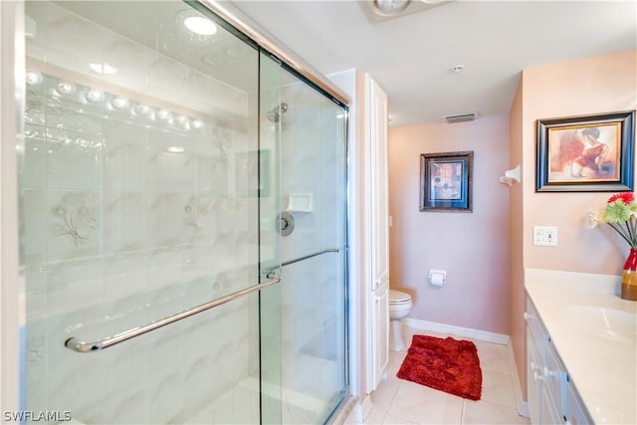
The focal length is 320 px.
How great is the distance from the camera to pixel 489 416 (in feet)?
6.48

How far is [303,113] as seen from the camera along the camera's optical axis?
197 centimetres

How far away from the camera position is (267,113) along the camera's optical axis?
5.99 feet

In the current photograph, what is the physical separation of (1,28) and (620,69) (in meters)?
2.50

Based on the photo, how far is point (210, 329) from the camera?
77.0 inches

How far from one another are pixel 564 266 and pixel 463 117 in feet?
5.30

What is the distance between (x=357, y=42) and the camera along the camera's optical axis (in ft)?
5.27

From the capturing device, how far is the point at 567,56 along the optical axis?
5.65ft

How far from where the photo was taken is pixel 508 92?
2.29 m

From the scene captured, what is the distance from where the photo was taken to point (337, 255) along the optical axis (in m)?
2.08

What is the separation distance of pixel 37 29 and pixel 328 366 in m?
2.22

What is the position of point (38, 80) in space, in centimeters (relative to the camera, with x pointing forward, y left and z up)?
(125, 111, 53)

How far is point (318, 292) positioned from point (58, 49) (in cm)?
180

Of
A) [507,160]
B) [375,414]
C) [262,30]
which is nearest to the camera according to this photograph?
[262,30]

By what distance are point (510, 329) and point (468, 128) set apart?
1.89m

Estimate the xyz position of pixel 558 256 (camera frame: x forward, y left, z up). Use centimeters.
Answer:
(183, -139, -25)

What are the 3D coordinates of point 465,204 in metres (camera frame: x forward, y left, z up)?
(3.07, -1.43, 0.08)

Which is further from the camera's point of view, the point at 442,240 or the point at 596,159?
the point at 442,240

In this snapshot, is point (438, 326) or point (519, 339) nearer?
point (519, 339)

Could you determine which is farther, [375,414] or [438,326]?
[438,326]

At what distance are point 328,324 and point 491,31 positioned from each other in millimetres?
1869

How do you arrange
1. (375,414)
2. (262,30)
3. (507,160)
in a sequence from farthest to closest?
(507,160) → (375,414) → (262,30)

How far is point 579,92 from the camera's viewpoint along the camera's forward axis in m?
1.77
